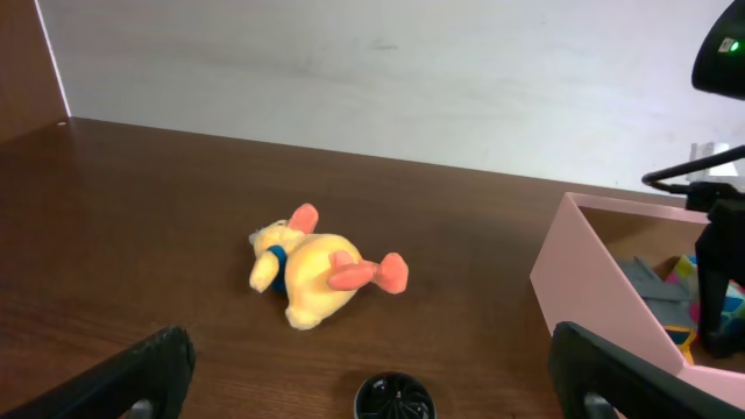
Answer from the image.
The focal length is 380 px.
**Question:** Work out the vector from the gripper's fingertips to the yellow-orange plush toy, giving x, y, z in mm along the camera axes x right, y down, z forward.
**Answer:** (-46, 10, 202)

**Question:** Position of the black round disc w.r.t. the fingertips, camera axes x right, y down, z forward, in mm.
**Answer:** (14, 86, 147)

